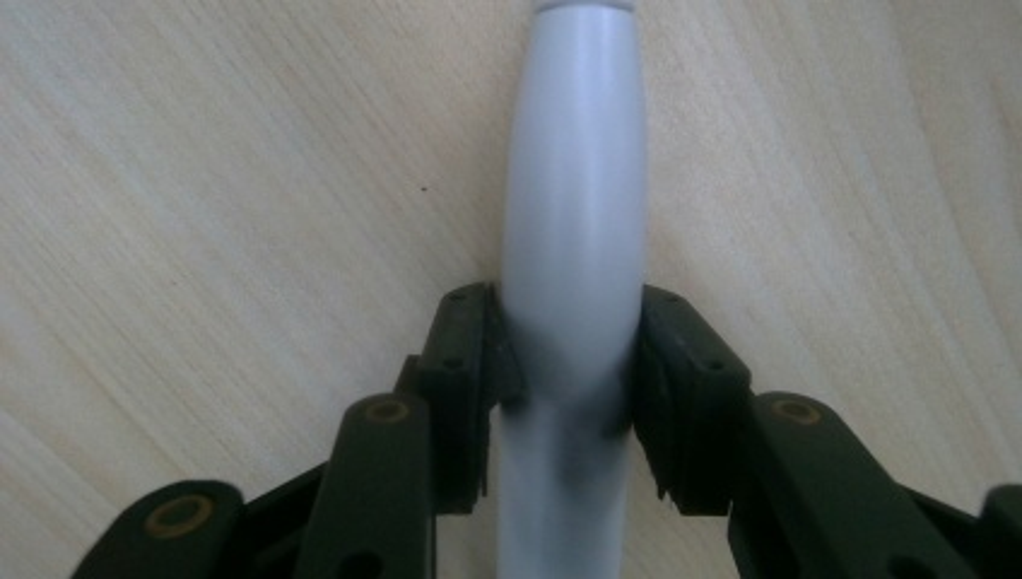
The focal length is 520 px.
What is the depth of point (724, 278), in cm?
11.3
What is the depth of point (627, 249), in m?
0.084
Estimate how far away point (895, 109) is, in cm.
10.3
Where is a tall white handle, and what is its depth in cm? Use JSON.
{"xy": [577, 179], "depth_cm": 8.1}
